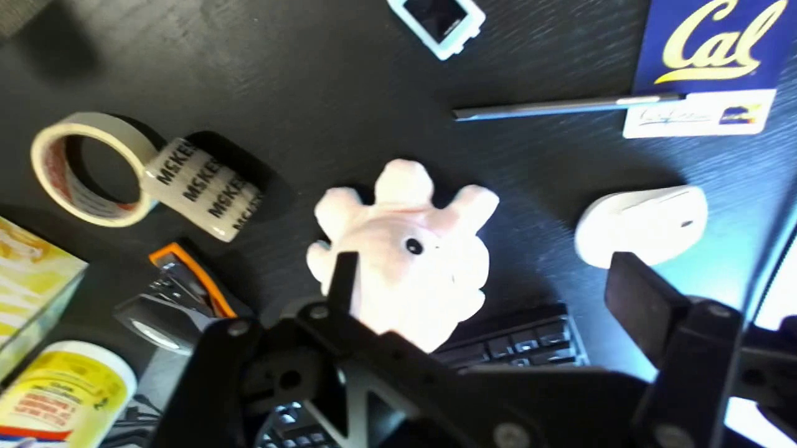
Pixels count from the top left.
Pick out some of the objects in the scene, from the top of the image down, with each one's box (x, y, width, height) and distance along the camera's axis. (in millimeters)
1. blue Cal card: [624, 0, 173, 138], 300 mm
2. grey stylus pen: [453, 93, 232, 28], 314 mm
3. white printed tape roll: [31, 113, 127, 114], 364 mm
4. white printed tape roll: [141, 138, 121, 104], 353 mm
5. pink plush toy: [307, 159, 192, 193], 311 mm
6. white computer mouse: [575, 185, 133, 84], 347 mm
7. yellow cardboard box: [0, 218, 87, 162], 416 mm
8. black orange stapler: [114, 243, 139, 112], 390 mm
9. black keyboard: [259, 304, 329, 144], 411 mm
10. yellow plastic bottle: [0, 341, 137, 107], 476 mm

